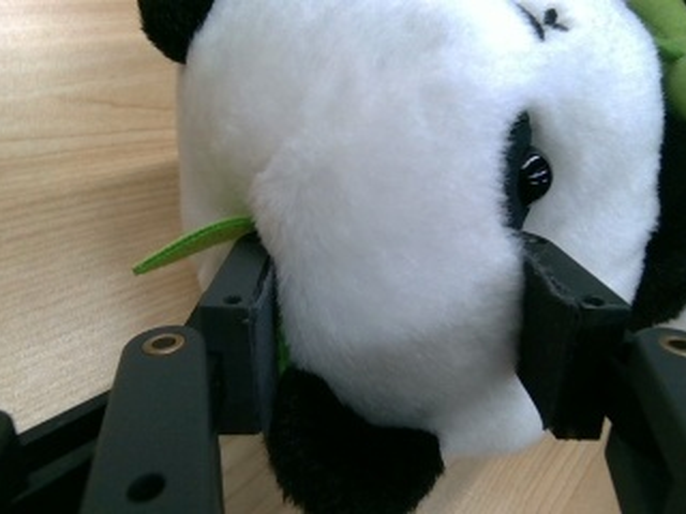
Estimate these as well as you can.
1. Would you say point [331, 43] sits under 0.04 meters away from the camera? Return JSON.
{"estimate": false}
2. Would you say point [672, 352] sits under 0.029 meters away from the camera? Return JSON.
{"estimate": false}
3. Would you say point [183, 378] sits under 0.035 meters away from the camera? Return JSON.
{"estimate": false}
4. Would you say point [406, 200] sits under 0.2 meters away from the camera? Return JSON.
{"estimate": true}
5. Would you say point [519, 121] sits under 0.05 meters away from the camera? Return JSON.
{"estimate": false}
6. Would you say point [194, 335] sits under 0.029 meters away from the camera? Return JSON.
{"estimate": false}
